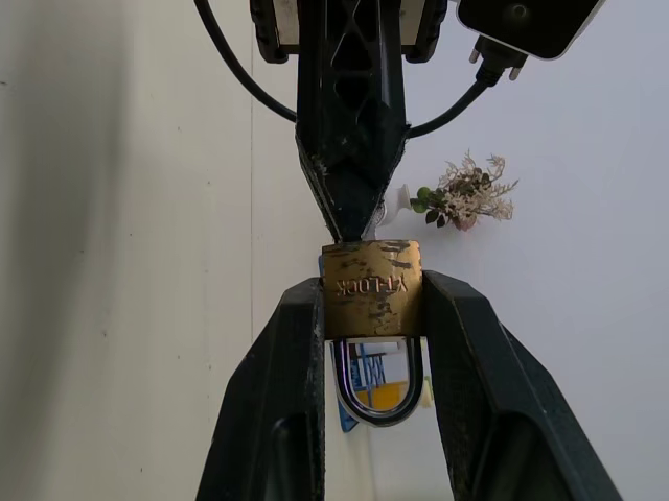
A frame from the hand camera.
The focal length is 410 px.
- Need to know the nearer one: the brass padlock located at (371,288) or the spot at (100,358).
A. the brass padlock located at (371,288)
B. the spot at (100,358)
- A.
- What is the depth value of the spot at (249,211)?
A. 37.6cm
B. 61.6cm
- A.
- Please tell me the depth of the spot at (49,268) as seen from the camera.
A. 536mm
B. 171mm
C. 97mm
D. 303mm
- B.
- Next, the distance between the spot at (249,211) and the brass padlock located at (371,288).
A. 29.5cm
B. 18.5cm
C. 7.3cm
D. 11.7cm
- A.
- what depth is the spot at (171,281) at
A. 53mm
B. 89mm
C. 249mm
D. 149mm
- C.
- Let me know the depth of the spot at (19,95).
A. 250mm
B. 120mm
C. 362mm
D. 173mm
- D.
